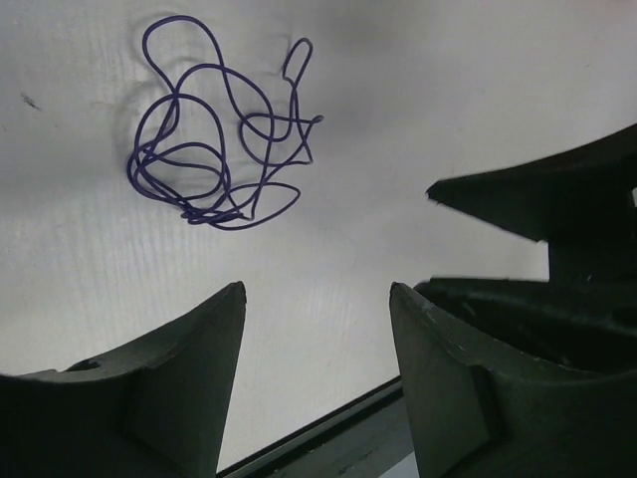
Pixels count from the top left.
> How far does the spot at (339, 74) lie from the point of view of this shot?
22.9 cm
> Which is closer: the spot at (573, 15), the spot at (345, 156)?
the spot at (345, 156)
> Find the depth of the spot at (542, 16).
33.6 cm
> Distance of the spot at (208, 214) from the lens?
21.1 cm
> What's the z-distance of the spot at (618, 31) from the camera?
44.3 cm
